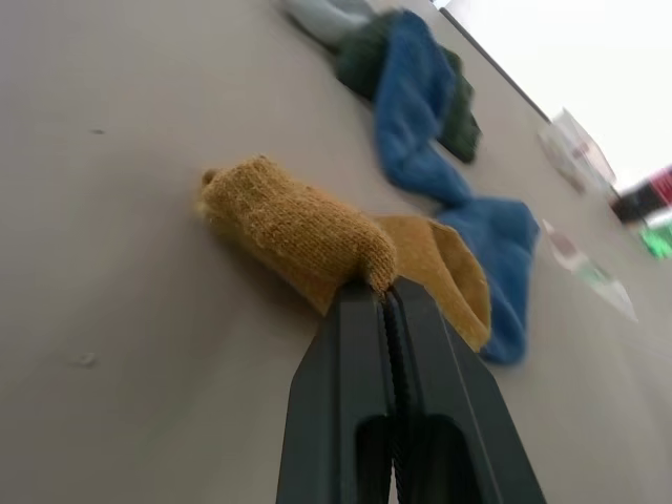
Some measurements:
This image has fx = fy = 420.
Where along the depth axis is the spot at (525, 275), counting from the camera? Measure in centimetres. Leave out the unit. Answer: 25.9
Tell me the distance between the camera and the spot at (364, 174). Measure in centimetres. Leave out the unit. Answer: 23.5
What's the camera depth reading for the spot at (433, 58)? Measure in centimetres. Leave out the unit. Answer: 29.2
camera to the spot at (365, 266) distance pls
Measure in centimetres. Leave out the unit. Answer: 9.3
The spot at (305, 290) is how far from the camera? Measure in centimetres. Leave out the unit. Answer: 11.0
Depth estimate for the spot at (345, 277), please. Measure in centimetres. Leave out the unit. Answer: 9.6
